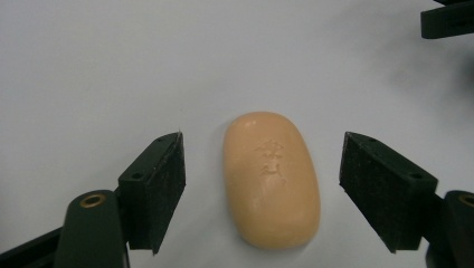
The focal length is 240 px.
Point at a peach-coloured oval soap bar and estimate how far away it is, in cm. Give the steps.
Location: (272, 180)
Endpoints: (261, 112), (280, 248)
Size in pixels = √((280 − 261)² + (248 − 112)²) = 137 px
True size ≈ 8.8 cm
Distance from the camera = focal length × true size ÷ size in pixels = 240 × 8.8 ÷ 137 = 15.4 cm
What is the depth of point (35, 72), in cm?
20.5
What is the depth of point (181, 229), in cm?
14.5
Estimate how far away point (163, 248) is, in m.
0.138
